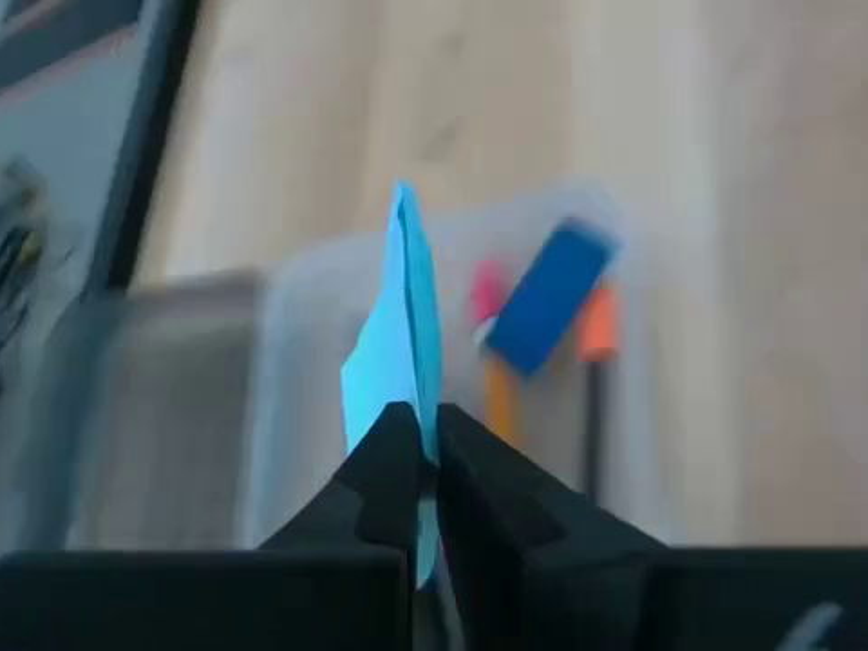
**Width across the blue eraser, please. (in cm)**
2.0

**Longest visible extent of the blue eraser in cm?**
4.8

